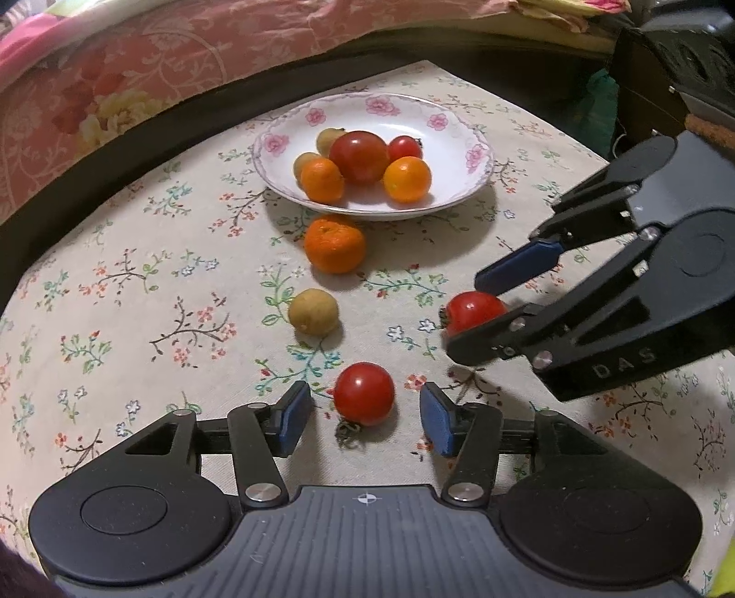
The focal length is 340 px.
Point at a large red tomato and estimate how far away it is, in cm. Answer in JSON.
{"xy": [358, 154], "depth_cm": 21.7}
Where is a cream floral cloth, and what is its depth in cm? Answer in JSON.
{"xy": [156, 308], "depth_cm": 19.2}
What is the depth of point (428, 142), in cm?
27.5
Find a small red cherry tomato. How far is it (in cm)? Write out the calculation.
Pixel: (363, 389)
Endpoints: (355, 422), (373, 363)
Span in pixels = sqrt((373 - 355)**2 + (422 - 363)**2) = 62 px
Actual span ~ 2.8 cm
Distance from the camera = focal length * actual span / span in pixels = 340 * 2.8 / 62 = 15.4 cm
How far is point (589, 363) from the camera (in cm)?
8.5
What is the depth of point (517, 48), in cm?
48.8
